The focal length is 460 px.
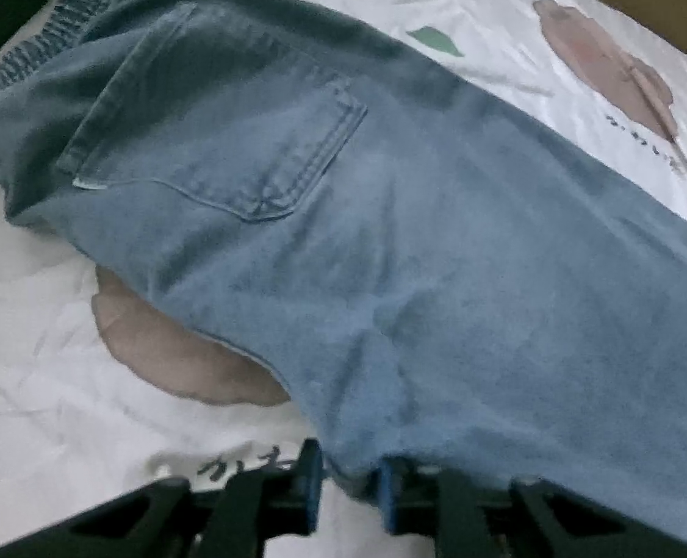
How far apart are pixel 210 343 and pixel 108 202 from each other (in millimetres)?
90

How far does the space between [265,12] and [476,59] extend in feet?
0.541

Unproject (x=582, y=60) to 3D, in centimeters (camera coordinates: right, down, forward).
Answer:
(23.0, -22.3, 35.9)

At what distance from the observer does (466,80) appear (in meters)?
0.293

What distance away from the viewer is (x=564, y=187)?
0.258m

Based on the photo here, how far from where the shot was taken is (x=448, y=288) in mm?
210

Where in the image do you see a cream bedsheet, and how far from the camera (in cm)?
(13,376), 18.1 cm

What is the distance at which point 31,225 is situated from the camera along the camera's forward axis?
0.212 m

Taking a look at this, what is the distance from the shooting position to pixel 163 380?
192 millimetres

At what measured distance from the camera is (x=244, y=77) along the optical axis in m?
0.241

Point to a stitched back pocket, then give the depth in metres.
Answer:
(221, 127), 0.230 metres

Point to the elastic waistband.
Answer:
(38, 47)

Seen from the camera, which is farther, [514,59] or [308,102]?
[514,59]

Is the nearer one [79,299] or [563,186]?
[79,299]

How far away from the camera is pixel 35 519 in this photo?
151 mm

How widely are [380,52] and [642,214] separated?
21.0cm

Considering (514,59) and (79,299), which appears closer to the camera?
(79,299)

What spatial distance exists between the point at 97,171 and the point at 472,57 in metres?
0.280

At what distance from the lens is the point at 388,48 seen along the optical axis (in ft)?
0.901

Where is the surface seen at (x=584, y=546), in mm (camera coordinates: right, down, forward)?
(41, 43, 57)
